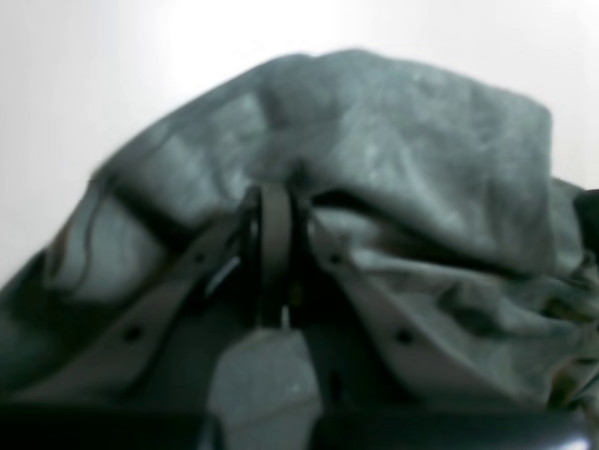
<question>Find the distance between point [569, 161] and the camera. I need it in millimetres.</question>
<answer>279 mm</answer>
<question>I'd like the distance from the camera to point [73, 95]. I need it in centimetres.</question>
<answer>9.8 cm</answer>
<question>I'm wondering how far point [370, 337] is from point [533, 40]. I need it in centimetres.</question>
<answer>25.4 cm</answer>
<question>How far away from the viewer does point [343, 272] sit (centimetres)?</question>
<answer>8.0 cm</answer>
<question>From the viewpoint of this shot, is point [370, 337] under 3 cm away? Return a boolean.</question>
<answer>false</answer>
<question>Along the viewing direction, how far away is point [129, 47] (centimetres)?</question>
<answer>10.6 cm</answer>
